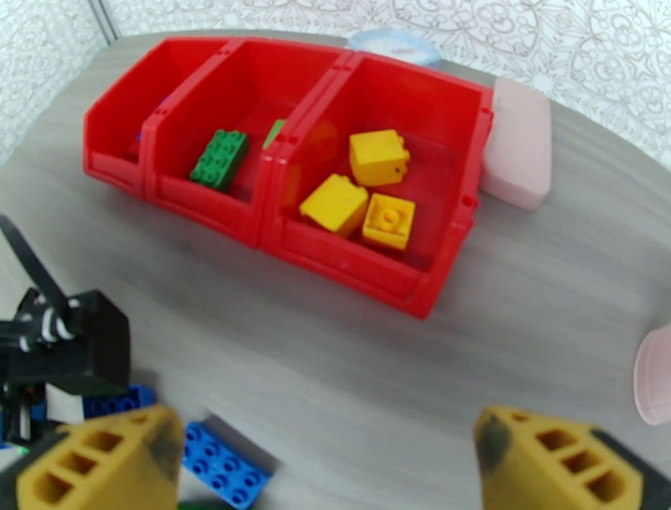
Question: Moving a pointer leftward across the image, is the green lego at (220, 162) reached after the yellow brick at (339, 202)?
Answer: yes

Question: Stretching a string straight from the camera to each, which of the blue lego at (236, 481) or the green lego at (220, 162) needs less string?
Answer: the blue lego

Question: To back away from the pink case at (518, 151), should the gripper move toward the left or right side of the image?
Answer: left

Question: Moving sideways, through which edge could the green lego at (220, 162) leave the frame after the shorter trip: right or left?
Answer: left

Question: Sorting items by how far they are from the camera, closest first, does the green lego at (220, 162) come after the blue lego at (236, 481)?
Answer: yes

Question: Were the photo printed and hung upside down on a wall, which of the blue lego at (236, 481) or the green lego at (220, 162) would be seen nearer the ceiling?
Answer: the blue lego

